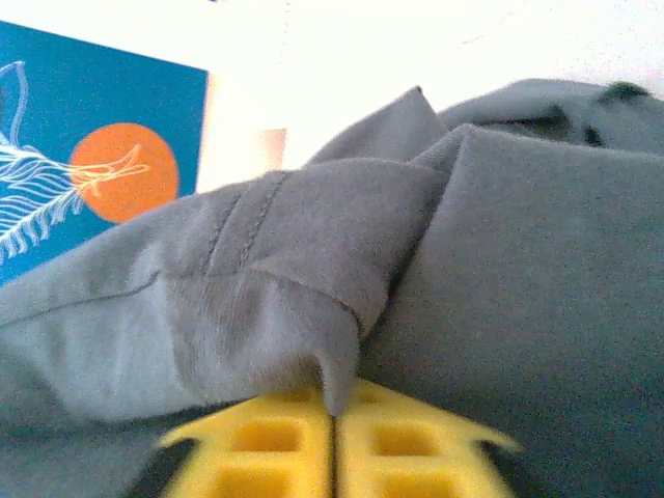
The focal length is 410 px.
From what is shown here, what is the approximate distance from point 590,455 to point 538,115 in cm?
12.7

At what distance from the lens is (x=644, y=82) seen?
17.7cm

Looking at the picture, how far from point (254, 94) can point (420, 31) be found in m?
0.380

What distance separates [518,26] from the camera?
244mm

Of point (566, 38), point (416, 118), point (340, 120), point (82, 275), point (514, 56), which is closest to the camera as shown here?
point (82, 275)

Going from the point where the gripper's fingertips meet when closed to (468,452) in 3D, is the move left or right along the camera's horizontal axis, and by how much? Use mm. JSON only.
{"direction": "right", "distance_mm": 19}

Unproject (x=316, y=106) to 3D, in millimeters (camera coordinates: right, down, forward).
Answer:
(-16, -176, 502)

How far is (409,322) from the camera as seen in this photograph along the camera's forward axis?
0.091 metres

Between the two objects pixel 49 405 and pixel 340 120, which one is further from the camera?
pixel 340 120

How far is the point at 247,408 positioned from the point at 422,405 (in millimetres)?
32

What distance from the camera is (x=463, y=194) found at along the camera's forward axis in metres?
0.091

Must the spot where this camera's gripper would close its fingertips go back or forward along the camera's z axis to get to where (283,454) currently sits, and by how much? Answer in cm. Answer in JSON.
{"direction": "back", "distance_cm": 3.3}

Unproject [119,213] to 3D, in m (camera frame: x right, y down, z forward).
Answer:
(-0.340, -0.058, 0.656)

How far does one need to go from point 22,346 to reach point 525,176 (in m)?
0.133

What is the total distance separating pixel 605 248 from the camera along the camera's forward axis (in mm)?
92

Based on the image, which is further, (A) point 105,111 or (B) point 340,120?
(A) point 105,111

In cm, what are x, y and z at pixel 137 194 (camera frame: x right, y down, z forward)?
(-31.3, -8.9, 66.1)

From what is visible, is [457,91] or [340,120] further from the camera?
[340,120]

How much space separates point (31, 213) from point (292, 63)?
0.458 m

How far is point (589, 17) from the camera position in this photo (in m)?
0.203

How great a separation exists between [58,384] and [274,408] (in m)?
0.068

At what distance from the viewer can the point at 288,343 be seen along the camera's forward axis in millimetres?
72

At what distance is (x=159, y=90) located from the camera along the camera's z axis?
25.46 inches

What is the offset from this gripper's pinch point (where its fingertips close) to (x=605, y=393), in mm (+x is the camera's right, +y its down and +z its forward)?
(63, 0, 0)

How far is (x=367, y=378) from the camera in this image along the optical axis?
3.68 inches

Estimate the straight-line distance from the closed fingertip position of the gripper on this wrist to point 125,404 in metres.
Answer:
0.051

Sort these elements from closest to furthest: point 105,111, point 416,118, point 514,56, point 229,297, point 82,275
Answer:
1. point 229,297
2. point 82,275
3. point 416,118
4. point 514,56
5. point 105,111
